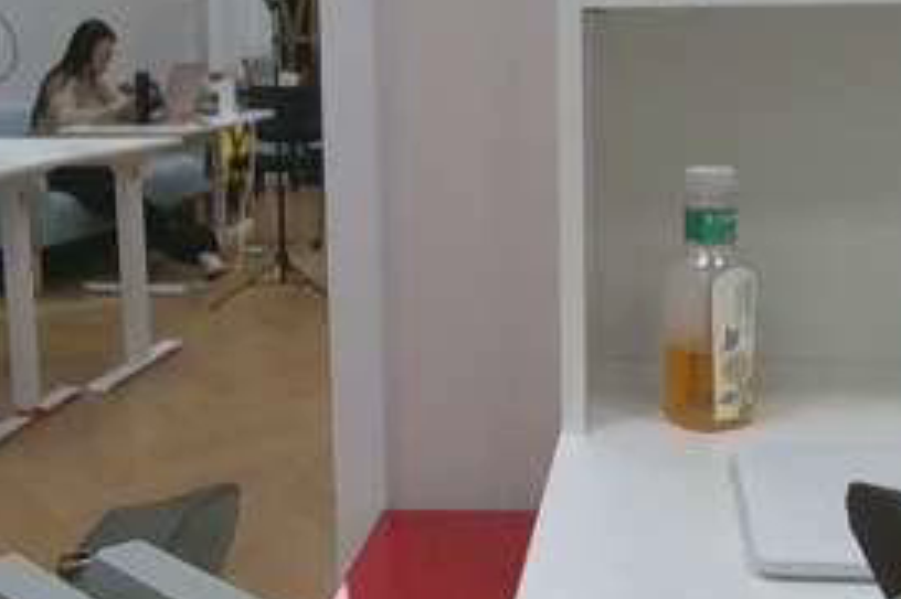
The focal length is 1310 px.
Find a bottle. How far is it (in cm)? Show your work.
Location: (713, 289)
Endpoints: (710, 167), (710, 431)
Size in pixels = 431 - 167 = 264 px
Physical size ~ 20.5 cm
Depth = focal length * physical size / size in pixels = 1310 * 20.5 / 264 = 101.7 cm
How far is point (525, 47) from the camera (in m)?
1.227
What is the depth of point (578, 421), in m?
1.013
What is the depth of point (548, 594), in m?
0.734
